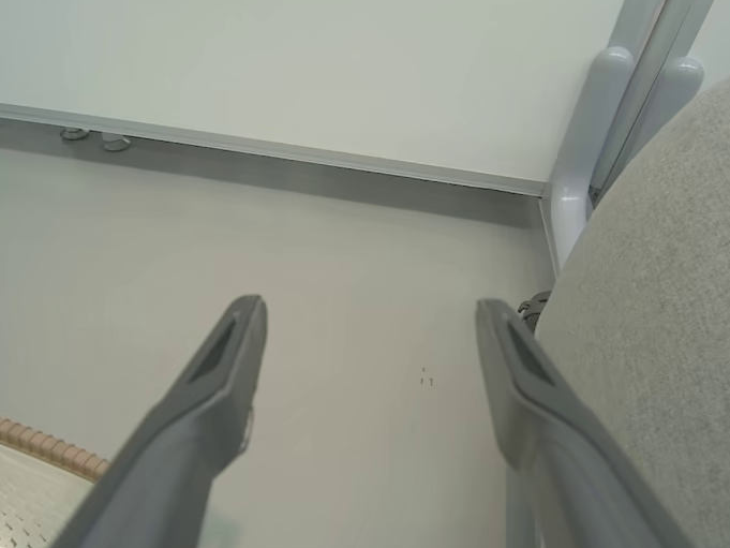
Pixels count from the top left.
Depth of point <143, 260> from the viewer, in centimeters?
Looking through the camera, point <143, 260> is about 56.8 cm away.
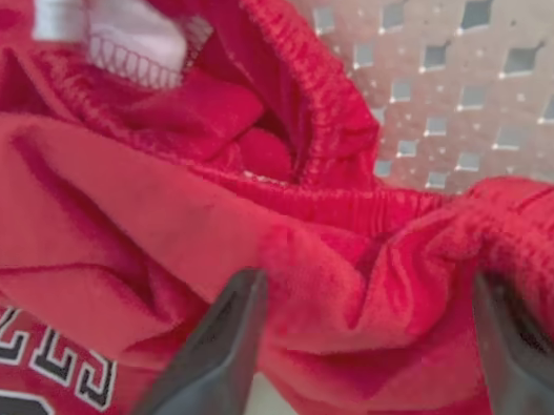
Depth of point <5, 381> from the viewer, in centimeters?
Looking through the camera, point <5, 381> is about 12.2 cm away.
